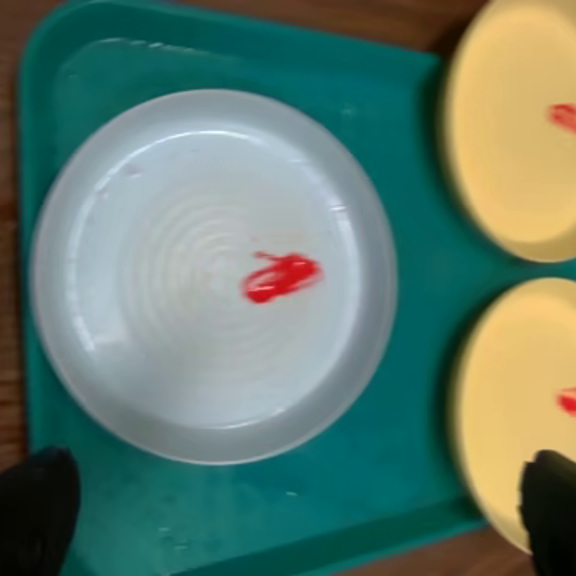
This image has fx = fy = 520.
The camera sees the plate at (212, 271) at a depth of 27.1 centimeters.
To bring the tool in line with the plate at (212, 271), nudge it left.
